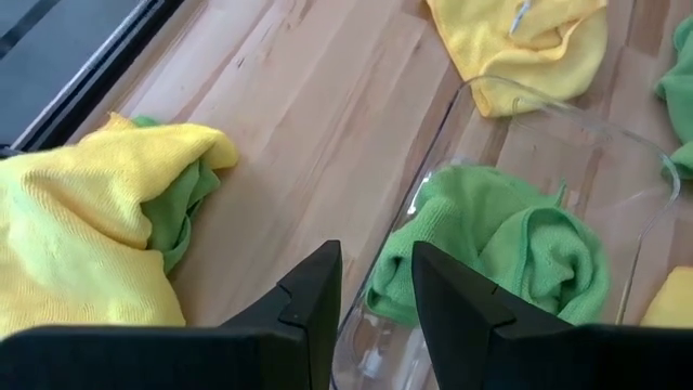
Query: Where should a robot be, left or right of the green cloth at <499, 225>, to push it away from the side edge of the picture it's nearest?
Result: right
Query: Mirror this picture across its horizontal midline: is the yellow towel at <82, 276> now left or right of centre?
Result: left
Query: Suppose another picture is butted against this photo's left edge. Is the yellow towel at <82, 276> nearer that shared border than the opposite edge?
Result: yes
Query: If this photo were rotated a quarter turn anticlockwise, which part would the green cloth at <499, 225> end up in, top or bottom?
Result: top
